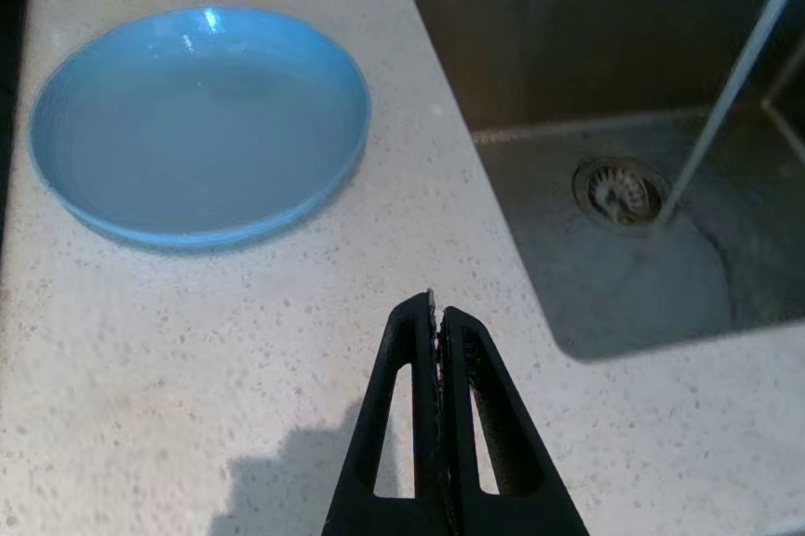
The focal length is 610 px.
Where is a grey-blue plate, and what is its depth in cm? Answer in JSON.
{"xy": [204, 110], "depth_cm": 39.2}
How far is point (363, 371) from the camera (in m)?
0.30
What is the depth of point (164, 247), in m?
0.33
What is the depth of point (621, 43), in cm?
65.1
